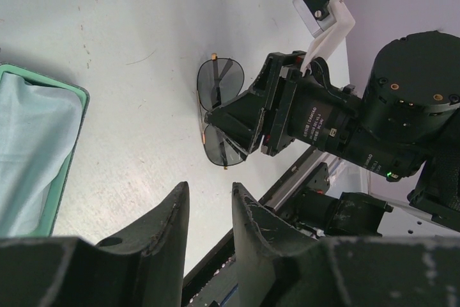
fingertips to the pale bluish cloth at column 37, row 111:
16.7 cm
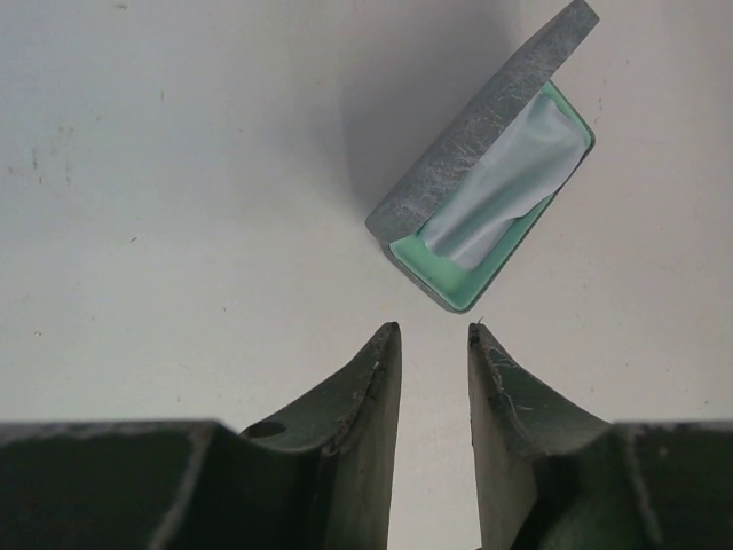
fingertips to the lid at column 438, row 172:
10.1 cm
